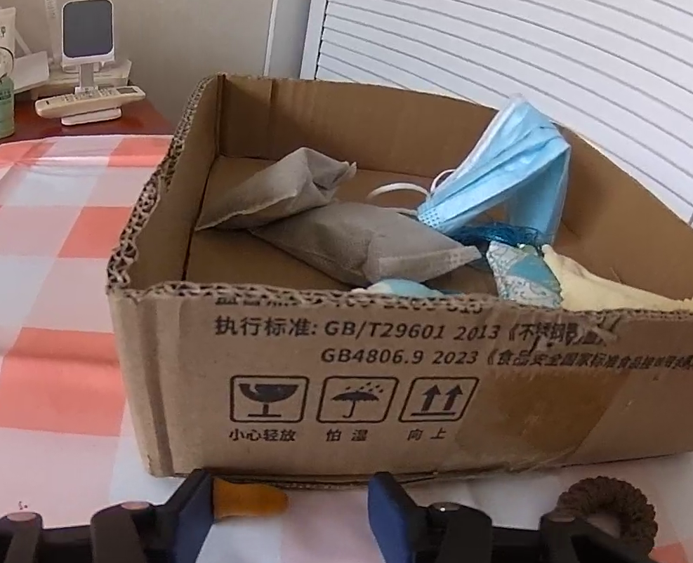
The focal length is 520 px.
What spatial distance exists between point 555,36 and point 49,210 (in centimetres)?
52.9

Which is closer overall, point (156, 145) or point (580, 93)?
point (156, 145)

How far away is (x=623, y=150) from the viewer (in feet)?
1.57

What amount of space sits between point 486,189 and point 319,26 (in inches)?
30.00

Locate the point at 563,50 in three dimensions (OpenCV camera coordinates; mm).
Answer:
(242, -262, 508)

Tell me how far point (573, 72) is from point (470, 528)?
550mm

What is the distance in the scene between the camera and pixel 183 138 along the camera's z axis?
207 mm

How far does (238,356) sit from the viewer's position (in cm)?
12.5

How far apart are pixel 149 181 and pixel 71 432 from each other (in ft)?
0.30

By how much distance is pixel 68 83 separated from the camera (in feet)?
2.04

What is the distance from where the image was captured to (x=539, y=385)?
0.15 m

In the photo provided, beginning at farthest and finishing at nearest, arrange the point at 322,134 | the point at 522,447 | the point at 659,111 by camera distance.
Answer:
the point at 659,111
the point at 322,134
the point at 522,447

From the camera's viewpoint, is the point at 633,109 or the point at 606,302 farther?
the point at 633,109

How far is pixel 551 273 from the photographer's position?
8.88 inches

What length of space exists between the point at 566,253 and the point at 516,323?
205mm

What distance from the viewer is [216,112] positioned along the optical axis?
316mm

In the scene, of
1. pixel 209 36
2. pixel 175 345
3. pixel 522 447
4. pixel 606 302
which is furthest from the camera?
pixel 209 36

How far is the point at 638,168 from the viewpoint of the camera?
46.7cm

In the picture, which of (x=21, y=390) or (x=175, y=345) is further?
(x=21, y=390)

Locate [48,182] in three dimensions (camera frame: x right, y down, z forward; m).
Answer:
(-0.196, -0.073, 0.307)

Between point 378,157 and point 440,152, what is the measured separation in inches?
1.79

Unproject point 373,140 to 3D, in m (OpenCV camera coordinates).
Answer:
(0.019, -0.098, 0.355)

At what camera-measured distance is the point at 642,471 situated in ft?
0.64
